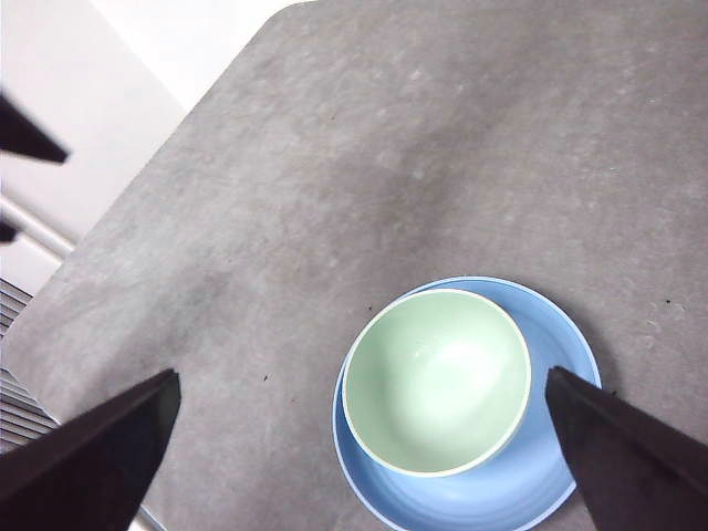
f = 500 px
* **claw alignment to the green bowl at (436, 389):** 5.8 centimetres to the right, then 16.5 centimetres down.
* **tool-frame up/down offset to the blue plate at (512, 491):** 19.0 centimetres down.
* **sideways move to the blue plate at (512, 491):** 9.9 centimetres to the right.
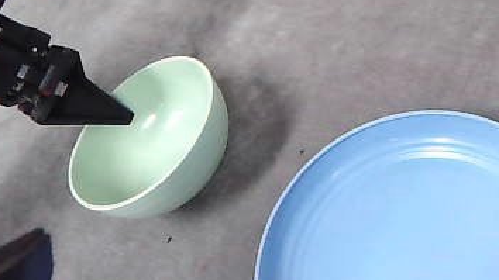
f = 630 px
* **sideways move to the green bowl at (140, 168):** 11.9 centimetres to the left.
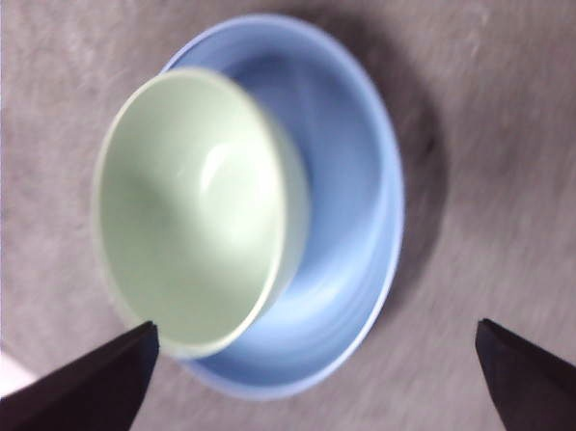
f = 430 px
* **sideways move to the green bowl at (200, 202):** 7.5 centimetres to the left.
